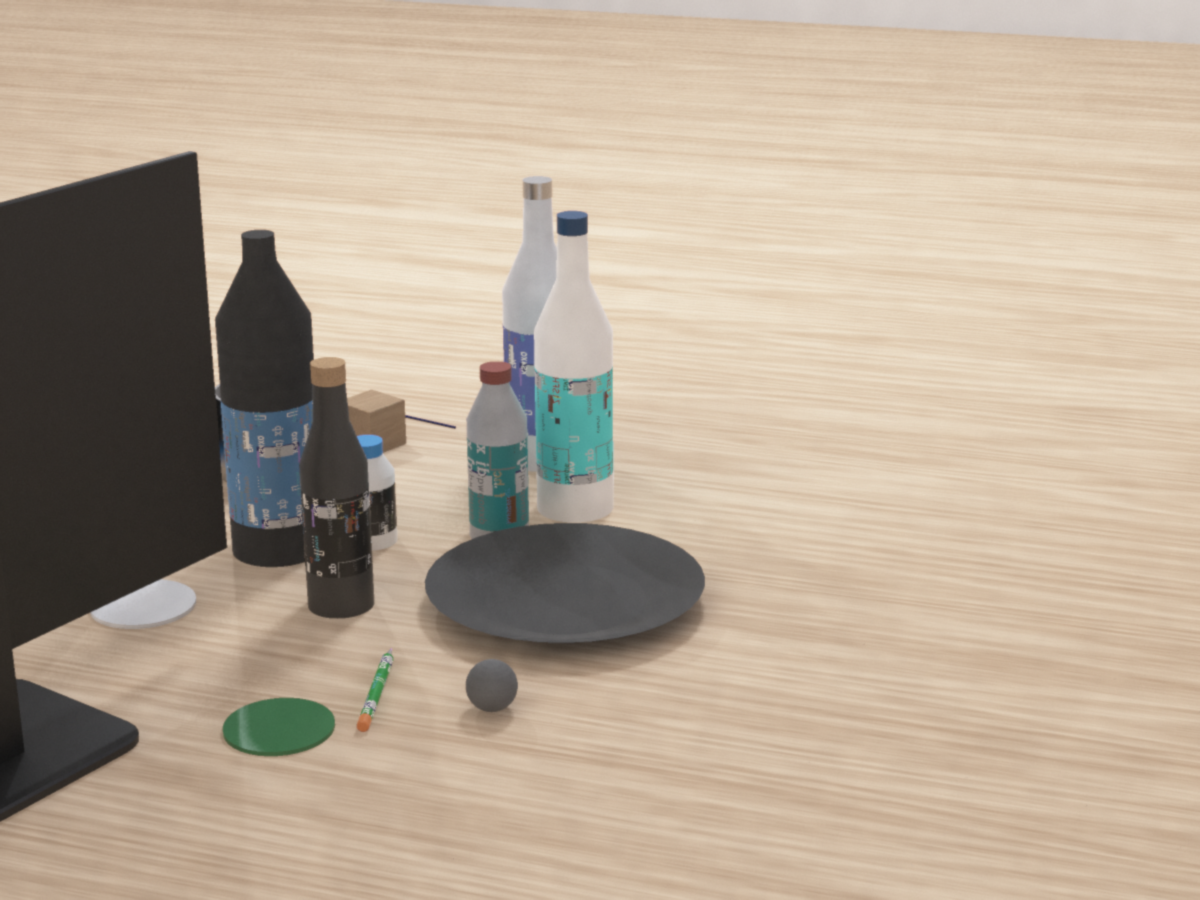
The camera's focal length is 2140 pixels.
Distance from camera to the coaster at (148, 606): does it exceed 1 m? True or false?

True

What's the distance to pixel (496, 205) from the camera position?

Roughly 3.20 m

I'd like the distance from the camera to the bottle at (335, 502).

Roughly 1.86 m

